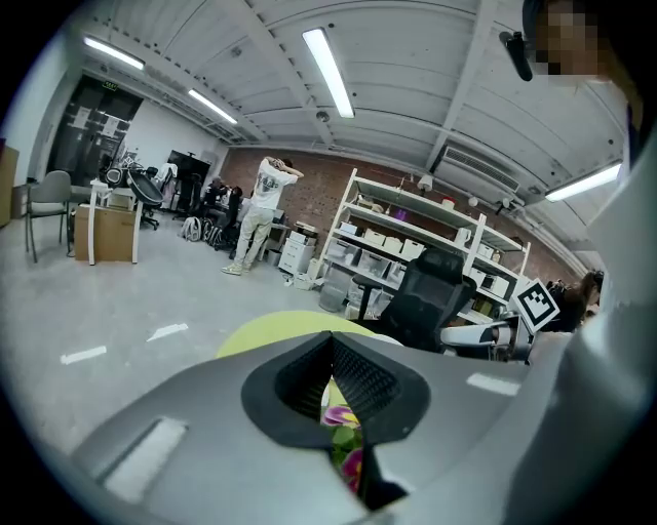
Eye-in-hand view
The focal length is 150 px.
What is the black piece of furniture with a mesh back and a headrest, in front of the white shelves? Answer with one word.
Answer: Chair
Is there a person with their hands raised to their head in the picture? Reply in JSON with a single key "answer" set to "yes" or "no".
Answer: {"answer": "yes"}
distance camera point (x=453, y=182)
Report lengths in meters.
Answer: 2.04
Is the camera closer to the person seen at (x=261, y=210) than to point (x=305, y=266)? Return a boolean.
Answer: True
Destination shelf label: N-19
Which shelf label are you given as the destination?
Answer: The destination shelf label is N-19.
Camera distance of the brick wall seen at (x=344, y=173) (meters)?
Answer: 2.79
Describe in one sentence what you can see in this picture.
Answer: A gripper in the foreground has a pink and green flower-like object between its jaws, in a workshop-like room with white shelves, a black office chair, a brick wall and several people.
